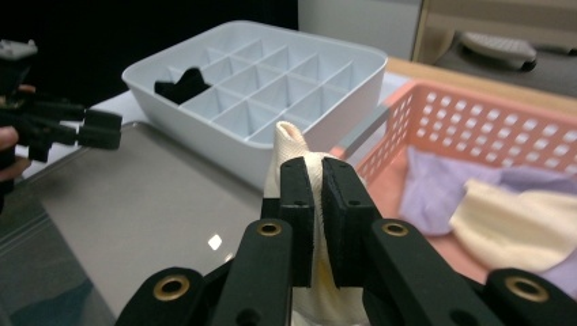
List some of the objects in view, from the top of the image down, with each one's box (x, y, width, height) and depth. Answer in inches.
- white compartment organizer box: [122, 22, 264, 167]; 17.8 in
- black cloth: [154, 67, 57, 38]; 15.3 in
- pink plastic basket: [332, 80, 245, 203]; 12.3 in
- purple cloth: [399, 147, 178, 88]; 11.4 in

